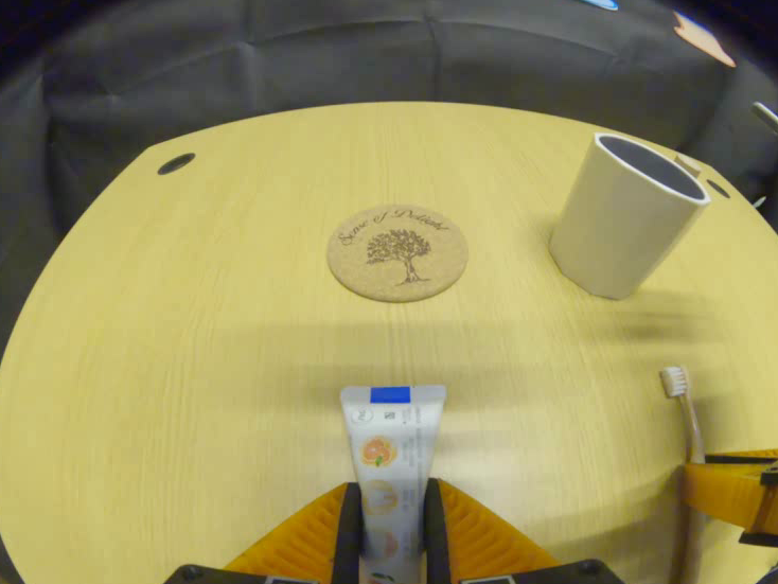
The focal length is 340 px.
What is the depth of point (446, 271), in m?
0.262
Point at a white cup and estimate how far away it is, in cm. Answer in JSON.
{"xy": [639, 200], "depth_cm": 16.2}
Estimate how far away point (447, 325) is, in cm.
24.1
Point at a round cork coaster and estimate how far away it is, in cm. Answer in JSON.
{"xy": [399, 245], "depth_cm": 27.7}
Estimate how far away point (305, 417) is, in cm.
21.1
